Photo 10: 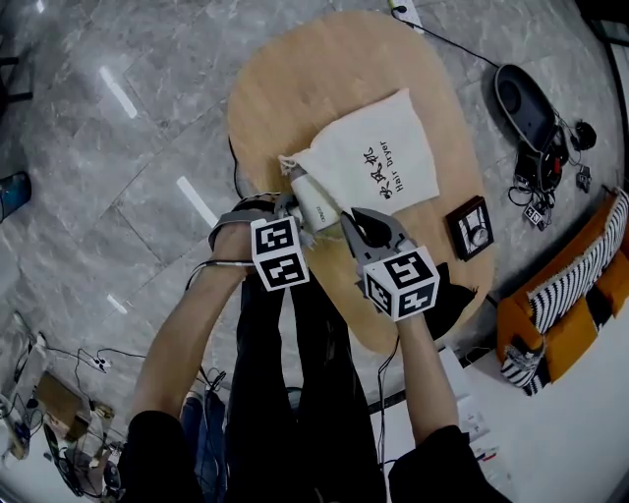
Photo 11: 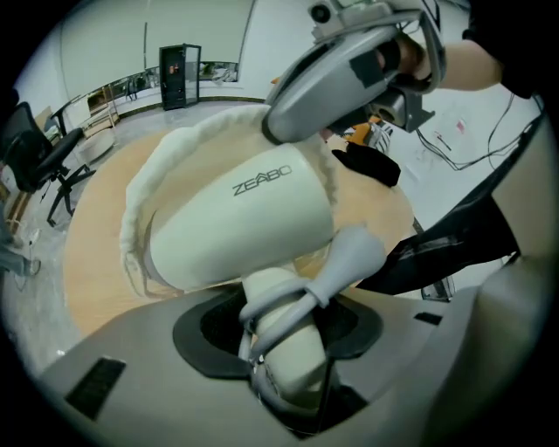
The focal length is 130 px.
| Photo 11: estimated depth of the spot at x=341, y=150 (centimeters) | 41 |
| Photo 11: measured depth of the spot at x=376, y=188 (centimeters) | 36 |
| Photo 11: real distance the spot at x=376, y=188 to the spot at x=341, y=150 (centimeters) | 18 |
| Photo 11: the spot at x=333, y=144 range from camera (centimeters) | 44 |
